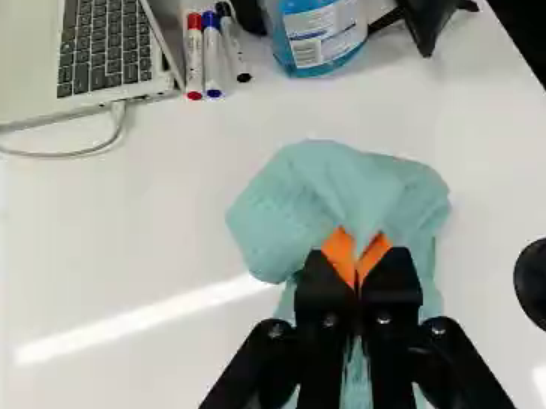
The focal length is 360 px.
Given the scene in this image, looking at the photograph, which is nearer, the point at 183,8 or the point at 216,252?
the point at 216,252

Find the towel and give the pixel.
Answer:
[338, 192]

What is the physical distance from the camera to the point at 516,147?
331mm

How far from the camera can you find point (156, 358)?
35.1cm

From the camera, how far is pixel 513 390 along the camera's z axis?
0.274 meters

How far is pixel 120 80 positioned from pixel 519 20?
486 mm

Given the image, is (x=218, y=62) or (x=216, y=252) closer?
(x=216, y=252)

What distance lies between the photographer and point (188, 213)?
1.274ft

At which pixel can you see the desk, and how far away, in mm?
[135, 252], 387 mm

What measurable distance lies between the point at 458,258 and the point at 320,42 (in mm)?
255

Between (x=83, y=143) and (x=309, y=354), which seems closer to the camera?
(x=309, y=354)

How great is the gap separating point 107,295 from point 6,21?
0.382 m

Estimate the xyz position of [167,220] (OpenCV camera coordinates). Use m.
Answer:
(-0.100, 0.015, 0.391)

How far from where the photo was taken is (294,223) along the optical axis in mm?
193

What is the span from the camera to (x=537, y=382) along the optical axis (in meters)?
0.270

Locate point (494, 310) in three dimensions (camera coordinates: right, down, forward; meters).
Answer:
(0.195, 0.096, 0.293)

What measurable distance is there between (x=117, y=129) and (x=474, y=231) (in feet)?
1.264

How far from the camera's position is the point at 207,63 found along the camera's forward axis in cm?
42.9

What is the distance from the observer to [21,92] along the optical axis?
1.526 ft
